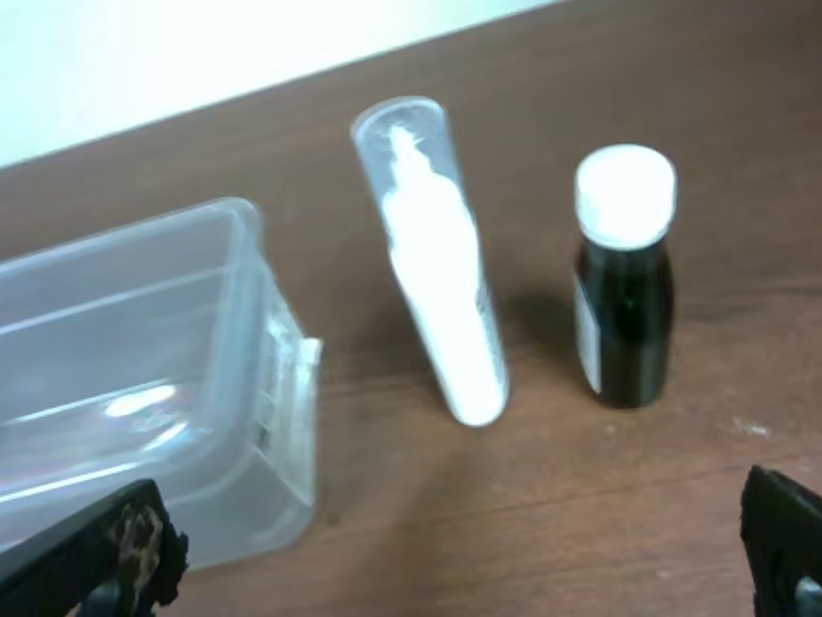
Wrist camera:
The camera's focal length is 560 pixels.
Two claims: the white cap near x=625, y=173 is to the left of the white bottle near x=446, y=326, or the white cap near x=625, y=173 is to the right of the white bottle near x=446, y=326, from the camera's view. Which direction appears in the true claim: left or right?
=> right
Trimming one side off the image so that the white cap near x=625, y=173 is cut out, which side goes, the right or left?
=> right
